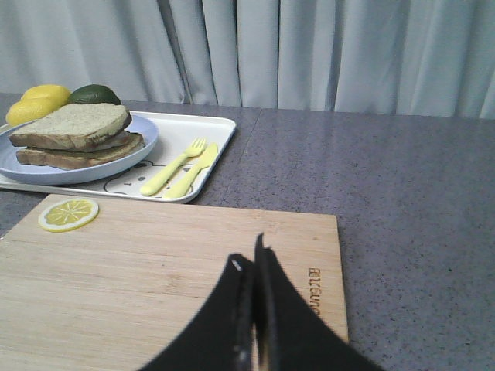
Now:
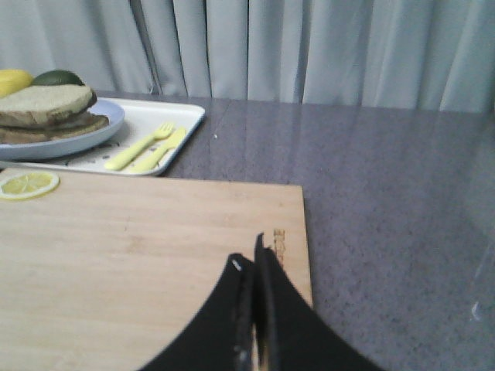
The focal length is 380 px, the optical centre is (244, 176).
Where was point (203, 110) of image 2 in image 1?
[233, 123]
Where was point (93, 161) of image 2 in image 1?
[130, 184]
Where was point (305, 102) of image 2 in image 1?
[337, 110]
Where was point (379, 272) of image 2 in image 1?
[417, 317]
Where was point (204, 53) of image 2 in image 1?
[235, 61]
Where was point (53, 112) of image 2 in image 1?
[91, 136]
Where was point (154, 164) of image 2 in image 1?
[188, 187]
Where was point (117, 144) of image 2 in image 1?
[152, 163]
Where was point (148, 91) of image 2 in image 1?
[179, 101]
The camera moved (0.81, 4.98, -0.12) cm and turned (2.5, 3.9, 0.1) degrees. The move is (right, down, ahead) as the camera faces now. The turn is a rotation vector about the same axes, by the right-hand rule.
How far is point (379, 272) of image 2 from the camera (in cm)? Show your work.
Match in image 1: (417, 317)
Lens distortion: small
Corrected for the turn = (417, 317) rotated by (-2.5, -3.9, -0.1) degrees = (390, 332)
Disparity in y = 332 - 272 = 60 px
Pixels from centre = 332 - 176 = 156 px
Depth = (focal length * move down - pixels from centre * move ahead) / disparity = (380 * 4.98 - 156 * (-0.12)) / 60 = (1892.4 - (-18.72)) / 60 = 1911.12 / 60 = 31.9 cm
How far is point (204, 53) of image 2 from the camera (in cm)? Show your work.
Match in image 1: (235, 61)
Lens distortion: small
Corrected for the turn = (235, 61) rotated by (-2.5, -3.9, -0.1) degrees = (209, 79)
Disparity in y = 79 - 53 = 26 px
Pixels from centre = 79 - 176 = -97 px
Depth = (focal length * move down - pixels from centre * move ahead) / disparity = (380 * 4.98 - (-97) * (-0.12)) / 26 = (1892.4 - 11.64) / 26 = 1880.76 / 26 = 72.3 cm
